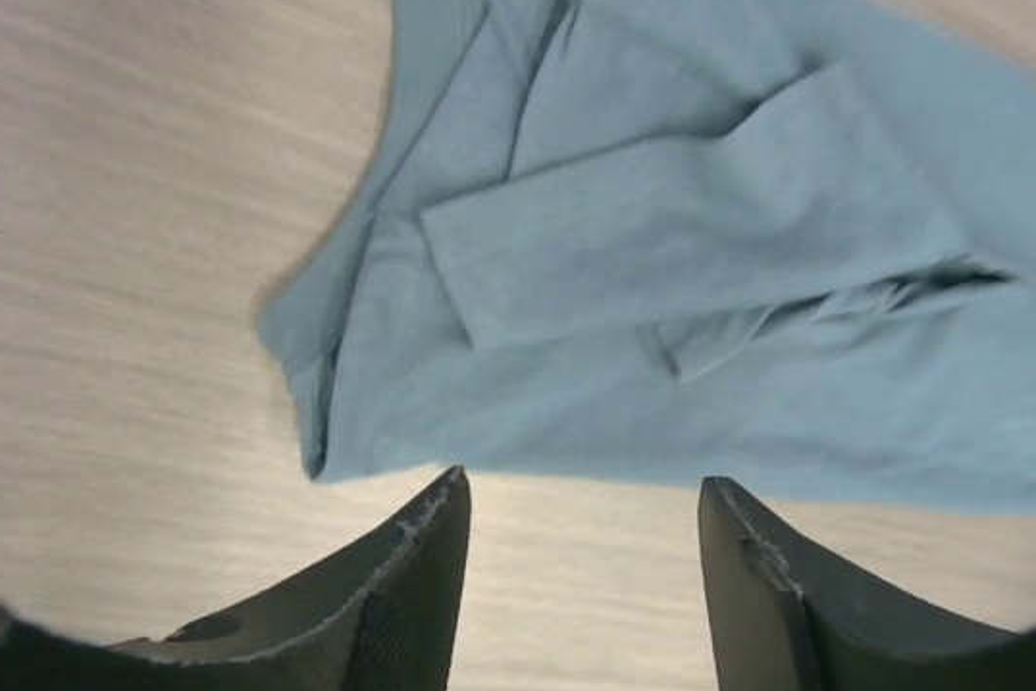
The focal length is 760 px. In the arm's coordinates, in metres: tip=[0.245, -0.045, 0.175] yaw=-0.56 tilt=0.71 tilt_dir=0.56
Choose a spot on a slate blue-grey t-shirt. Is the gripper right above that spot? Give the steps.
Slate blue-grey t-shirt: at (759, 276)
Going straight down, the gripper lands at: (446, 344)
Gap right in the picture ≈ 0.140 m
Gap up in the picture ≈ 0.023 m
Picture right, in the arm's axes = (cos(yaw), sin(yaw)) = (cos(-0.56), sin(-0.56)) = (0.847, -0.531)
Picture up, in the arm's axes = (-sin(yaw), cos(yaw)) = (0.531, 0.847)
Move = gap right × picture right + gap up × picture up = 0.140 × (0.847, -0.531) + 0.023 × (0.531, 0.847) = (0.131, -0.055) m
Goal = tip + move = (0.245, -0.045) + (0.131, -0.055) = (0.376, -0.100) m
Distance to move = √(0.131² + (-0.055)²) = 0.142 m
Lined up (within 0.02 m)? 0.142 ≥ 0.02, so no
